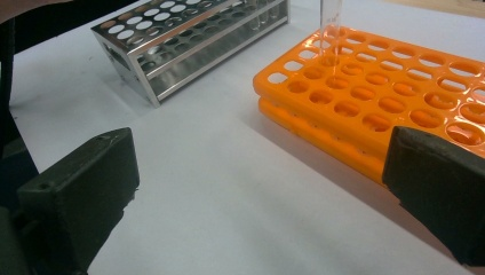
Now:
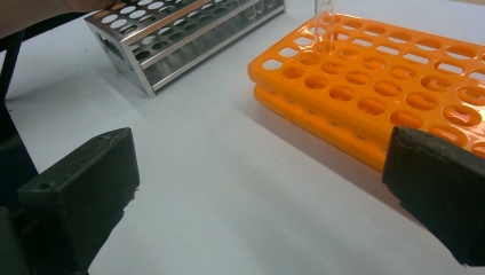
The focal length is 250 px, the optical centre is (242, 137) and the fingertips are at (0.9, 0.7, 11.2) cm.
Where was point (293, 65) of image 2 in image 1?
[298, 79]
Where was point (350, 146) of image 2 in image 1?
[354, 160]
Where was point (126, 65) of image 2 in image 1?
[131, 75]
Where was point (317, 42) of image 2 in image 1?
[321, 56]
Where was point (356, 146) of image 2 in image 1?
[360, 160]
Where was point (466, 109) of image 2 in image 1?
[468, 127]
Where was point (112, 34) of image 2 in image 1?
[119, 46]
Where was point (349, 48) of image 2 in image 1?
[353, 63]
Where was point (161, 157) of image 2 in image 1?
[165, 167]
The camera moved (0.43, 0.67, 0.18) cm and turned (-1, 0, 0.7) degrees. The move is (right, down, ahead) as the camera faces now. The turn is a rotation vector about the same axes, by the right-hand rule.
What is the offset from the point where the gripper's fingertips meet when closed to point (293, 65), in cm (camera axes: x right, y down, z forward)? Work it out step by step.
Same point in image 1: (298, 79)
Lens distortion: small
Without the rotation = (298, 79) rotated by (1, 0, -0.7) degrees = (297, 74)
Shift in y = 74 - 65 = 9 px, too small to triangulate
Estimated depth ≈ 21.0 cm
Right of the camera = (x - centre x) × depth / focal length = (293 - 242) × 21.0 / 250 = 4.3 cm
Down from the camera = (y - centre y) × depth / focal length = (65 - 137) × 21.0 / 250 = -6.0 cm
From the fingertips = (right, down, depth) - fingertips = (4.3, -6.0, 21.0) - (0.9, 0.7, 11.2) = (3.4, -6.7, 9.8) cm
Would the fingertips close on that exact spot? no
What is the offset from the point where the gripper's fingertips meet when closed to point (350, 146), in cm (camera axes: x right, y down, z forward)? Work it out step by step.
Same point in image 1: (354, 160)
Lens distortion: small
Without the rotation = (354, 160) rotated by (1, 0, -0.7) degrees = (354, 154)
Shift in y = 154 - 146 = 8 px, too small to triangulate
Estimated depth ≈ 18.3 cm
Right of the camera = (x - centre x) × depth / focal length = (350 - 242) × 18.3 / 250 = 7.9 cm
Down from the camera = (y - centre y) × depth / focal length = (146 - 137) × 18.3 / 250 = 0.7 cm
From the fingertips = (right, down, depth) - fingertips = (7.9, 0.7, 18.3) - (0.9, 0.7, 11.2) = (7.0, 0.0, 7.1) cm
Would the fingertips close on that exact spot? no
